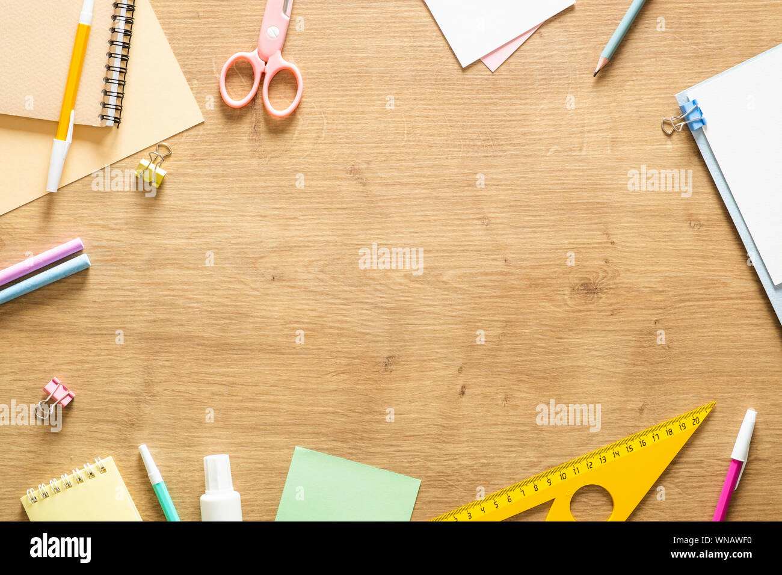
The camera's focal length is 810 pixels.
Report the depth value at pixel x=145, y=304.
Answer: Roughly 56.6 centimetres.
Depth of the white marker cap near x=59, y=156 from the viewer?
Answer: Roughly 55.3 centimetres.
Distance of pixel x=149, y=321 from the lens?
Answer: Roughly 56.6 centimetres.
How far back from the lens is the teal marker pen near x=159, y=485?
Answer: Roughly 55.3 centimetres.
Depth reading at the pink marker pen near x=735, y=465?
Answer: Roughly 56.5 centimetres.
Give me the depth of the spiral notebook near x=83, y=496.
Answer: Roughly 55.4 centimetres.
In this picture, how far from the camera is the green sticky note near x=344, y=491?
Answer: Roughly 56.3 centimetres.
